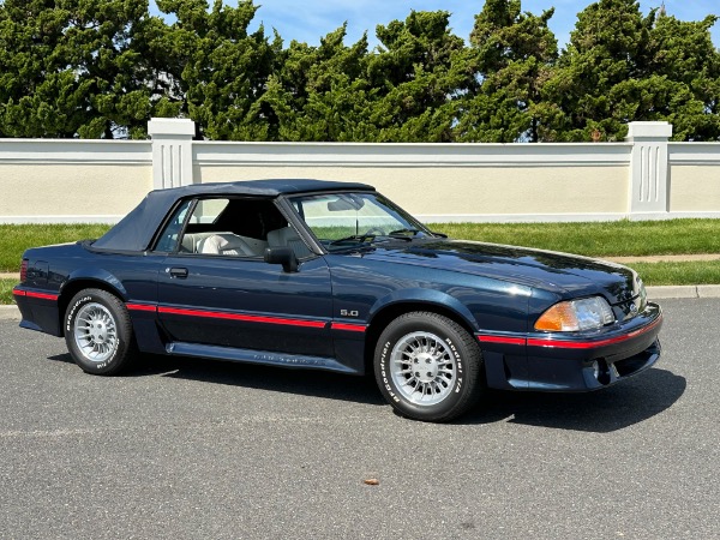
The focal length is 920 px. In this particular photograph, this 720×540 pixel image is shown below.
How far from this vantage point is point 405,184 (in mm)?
18938

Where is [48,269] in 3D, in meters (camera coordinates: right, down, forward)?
(-2.43, 0.00, 7.16)

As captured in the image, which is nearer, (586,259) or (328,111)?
(586,259)

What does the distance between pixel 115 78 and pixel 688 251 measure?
15131mm

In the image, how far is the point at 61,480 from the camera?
182 inches

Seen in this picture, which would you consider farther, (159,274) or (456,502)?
(159,274)

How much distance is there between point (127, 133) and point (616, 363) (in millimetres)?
20425

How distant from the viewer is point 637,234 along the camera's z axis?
16.8 meters

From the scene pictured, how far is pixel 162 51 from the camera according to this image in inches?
957

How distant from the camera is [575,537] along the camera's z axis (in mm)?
3836

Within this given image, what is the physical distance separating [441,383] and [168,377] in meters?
2.46

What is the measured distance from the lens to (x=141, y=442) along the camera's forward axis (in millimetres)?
5285

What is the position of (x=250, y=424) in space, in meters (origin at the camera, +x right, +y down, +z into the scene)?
(-0.68, 0.95, 5.64)

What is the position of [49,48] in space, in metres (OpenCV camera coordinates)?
(-7.86, -5.61, 23.22)

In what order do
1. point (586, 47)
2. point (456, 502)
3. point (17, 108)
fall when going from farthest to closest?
point (586, 47) → point (17, 108) → point (456, 502)

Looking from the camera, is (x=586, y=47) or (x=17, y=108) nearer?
(x=17, y=108)

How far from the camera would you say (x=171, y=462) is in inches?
193

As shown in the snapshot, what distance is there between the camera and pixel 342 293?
19.0ft

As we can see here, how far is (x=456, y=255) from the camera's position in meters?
5.97

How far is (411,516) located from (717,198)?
57.7 feet

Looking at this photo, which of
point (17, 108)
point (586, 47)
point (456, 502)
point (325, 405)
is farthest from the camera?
point (586, 47)

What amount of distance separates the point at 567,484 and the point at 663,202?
53.4 ft

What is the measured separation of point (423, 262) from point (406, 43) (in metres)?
19.5
